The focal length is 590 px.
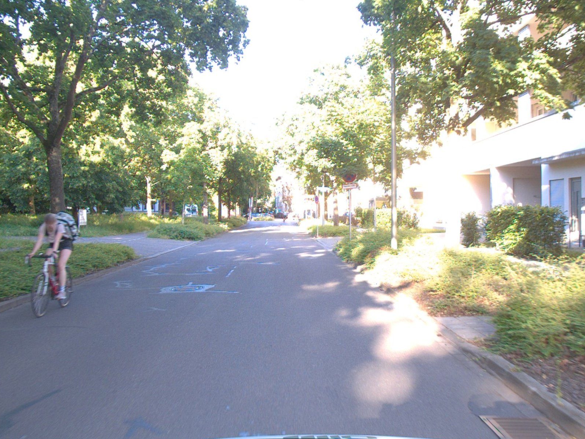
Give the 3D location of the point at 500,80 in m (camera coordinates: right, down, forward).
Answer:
(3.95, -2.51, 11.14)

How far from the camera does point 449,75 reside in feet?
41.7

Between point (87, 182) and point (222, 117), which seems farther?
point (222, 117)

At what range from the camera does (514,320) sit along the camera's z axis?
665 centimetres

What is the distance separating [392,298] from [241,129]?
42092mm

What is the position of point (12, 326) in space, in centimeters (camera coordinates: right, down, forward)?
(-414, 151, 880)

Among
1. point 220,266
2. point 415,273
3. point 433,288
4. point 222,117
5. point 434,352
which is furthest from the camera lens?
point 222,117

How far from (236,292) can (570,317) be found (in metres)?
6.82

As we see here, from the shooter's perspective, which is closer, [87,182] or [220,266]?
[220,266]

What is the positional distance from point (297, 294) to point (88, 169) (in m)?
25.4

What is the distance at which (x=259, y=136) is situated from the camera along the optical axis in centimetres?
5950

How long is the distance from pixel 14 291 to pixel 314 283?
19.8ft

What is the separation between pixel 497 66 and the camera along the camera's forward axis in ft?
36.9

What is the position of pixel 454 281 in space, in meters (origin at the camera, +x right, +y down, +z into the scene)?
(2.67, 0.98, 9.70)

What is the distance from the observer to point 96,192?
116 ft

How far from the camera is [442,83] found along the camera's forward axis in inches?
511

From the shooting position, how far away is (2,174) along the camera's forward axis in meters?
39.9

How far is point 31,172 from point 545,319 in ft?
110

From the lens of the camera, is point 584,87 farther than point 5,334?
Yes

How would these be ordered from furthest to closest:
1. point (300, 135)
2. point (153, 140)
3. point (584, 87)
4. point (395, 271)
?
point (153, 140)
point (300, 135)
point (584, 87)
point (395, 271)

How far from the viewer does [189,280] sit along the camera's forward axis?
14102 mm

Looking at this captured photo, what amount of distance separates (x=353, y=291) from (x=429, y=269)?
1590 mm

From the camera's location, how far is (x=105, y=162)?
35781 mm
